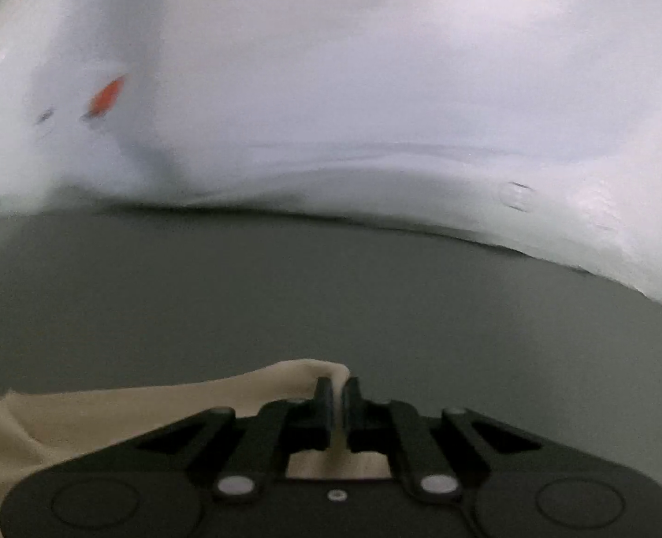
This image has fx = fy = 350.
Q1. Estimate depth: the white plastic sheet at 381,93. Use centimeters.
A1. 26.4 cm

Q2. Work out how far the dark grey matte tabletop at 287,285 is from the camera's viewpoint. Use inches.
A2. 10.4 in

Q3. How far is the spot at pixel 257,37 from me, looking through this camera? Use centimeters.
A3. 24.6 cm

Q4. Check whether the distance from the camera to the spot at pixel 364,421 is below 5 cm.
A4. nope

